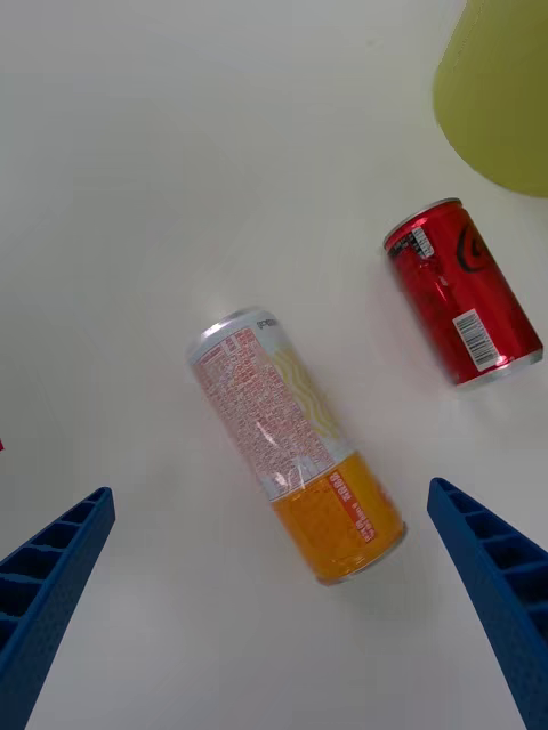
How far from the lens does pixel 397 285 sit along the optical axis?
0.294 m

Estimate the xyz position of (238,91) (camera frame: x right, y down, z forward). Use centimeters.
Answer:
(-2.5, -19.7, 31.9)

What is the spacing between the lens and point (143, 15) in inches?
12.79

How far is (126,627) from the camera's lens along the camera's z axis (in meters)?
0.220

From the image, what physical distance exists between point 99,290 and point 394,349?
18.3 cm

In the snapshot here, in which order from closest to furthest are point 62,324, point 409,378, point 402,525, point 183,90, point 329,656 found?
point 402,525, point 329,656, point 62,324, point 409,378, point 183,90

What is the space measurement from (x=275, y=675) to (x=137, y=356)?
0.602 feet

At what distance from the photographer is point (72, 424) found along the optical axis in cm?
24.2

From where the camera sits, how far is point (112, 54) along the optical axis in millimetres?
312

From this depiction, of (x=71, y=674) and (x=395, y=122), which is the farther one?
(x=395, y=122)

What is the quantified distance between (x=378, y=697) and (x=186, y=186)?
0.315 meters

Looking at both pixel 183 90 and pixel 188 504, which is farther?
pixel 183 90

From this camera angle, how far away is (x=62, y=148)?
28.6 centimetres

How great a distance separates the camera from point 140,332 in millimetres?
261

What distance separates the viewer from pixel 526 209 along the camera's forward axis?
0.329 m

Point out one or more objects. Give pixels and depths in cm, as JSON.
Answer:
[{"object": "light green bin", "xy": [501, 91], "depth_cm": 28.0}, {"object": "orange can", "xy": [297, 445], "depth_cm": 20.4}, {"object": "red can", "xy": [462, 291], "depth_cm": 24.5}]

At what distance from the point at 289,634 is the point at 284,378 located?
13.5 cm

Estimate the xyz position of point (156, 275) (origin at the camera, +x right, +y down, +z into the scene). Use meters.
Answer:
(-0.070, -0.055, 0.272)
